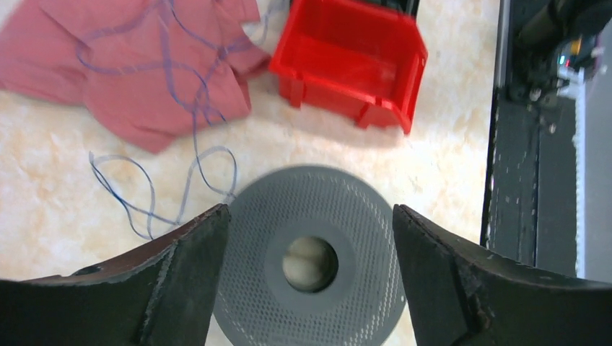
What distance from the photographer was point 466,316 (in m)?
0.08

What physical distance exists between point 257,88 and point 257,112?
3.4 centimetres

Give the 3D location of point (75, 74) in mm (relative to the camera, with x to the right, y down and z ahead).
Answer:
(-276, -115, 361)

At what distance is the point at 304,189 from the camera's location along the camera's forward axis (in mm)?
318

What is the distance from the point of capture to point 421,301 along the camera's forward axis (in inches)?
4.38

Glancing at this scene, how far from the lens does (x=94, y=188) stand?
1.197 feet

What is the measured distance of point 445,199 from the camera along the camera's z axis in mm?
399

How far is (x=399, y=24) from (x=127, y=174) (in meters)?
0.37

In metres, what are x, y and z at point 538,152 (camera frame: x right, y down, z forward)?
(0.308, -0.028, 0.418)

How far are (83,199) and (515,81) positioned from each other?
1.914ft

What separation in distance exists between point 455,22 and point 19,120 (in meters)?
0.60

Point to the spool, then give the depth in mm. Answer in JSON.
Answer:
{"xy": [361, 217], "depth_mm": 317}

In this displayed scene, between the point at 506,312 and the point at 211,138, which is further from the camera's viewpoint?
the point at 211,138

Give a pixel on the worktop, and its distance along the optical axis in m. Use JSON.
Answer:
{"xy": [44, 181], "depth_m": 0.362}

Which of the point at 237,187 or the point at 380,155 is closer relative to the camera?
the point at 237,187

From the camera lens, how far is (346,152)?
15.80 inches

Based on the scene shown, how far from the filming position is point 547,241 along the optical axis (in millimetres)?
391

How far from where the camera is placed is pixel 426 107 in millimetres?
425

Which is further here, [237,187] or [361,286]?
[237,187]
